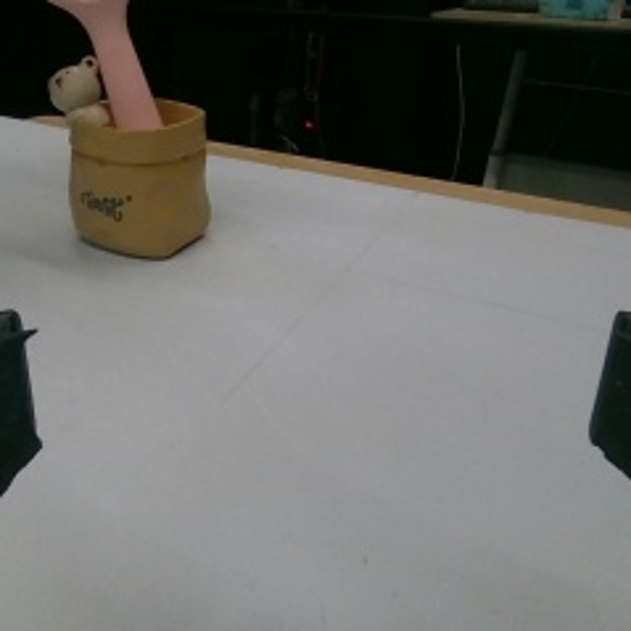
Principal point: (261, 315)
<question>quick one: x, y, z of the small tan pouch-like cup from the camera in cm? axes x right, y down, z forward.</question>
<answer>(-6.6, -7.8, 30.8)</answer>
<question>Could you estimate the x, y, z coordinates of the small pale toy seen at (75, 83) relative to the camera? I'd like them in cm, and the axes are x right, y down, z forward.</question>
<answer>(-9.9, -12.4, 30.3)</answer>
